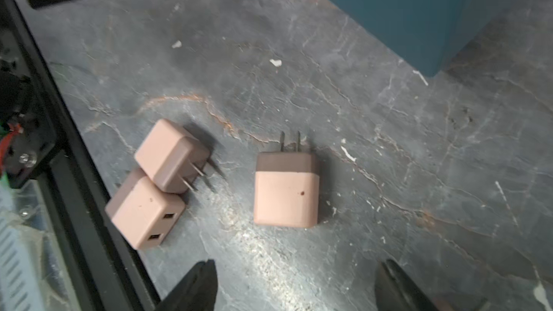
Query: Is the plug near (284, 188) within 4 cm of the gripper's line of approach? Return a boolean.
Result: true
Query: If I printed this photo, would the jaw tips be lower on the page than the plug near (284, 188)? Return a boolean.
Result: true
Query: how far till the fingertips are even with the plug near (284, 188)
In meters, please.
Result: approx. 0.068 m
